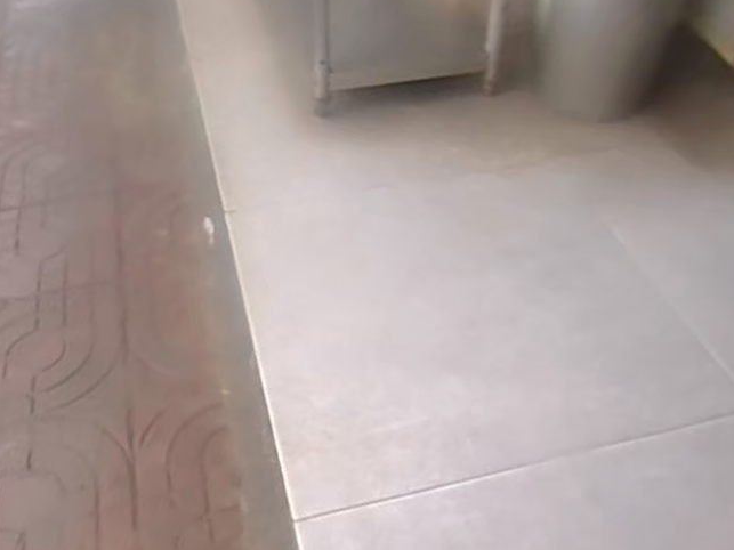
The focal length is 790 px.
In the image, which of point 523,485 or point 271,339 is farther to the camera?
point 271,339

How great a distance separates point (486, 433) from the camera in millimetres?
961

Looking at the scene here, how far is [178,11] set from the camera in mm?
1786

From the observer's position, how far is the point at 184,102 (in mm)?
1538

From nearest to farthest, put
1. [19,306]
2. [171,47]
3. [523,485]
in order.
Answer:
[523,485], [19,306], [171,47]

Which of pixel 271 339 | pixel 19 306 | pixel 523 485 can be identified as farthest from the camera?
pixel 19 306

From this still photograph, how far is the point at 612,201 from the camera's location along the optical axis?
1246 millimetres

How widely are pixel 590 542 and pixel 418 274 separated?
460mm

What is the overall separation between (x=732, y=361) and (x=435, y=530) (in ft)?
1.470

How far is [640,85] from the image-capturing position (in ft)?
4.413

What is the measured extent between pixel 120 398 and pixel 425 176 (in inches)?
24.12

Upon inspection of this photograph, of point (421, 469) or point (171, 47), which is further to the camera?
point (171, 47)

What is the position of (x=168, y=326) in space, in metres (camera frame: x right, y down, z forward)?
(-0.288, 0.075, 1.151)

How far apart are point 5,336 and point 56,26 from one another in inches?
39.67

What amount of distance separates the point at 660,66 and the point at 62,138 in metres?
1.107

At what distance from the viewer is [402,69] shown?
5.022 feet

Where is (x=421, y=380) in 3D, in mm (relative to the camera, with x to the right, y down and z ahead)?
(71, 136, 1020)

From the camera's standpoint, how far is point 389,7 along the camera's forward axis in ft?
6.172

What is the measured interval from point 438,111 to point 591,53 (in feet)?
0.946

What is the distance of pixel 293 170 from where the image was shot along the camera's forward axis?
133.5 centimetres

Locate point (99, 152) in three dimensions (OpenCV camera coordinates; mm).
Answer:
(-497, -229, 1472)

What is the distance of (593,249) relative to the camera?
47.13 inches

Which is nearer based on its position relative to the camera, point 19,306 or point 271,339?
point 271,339
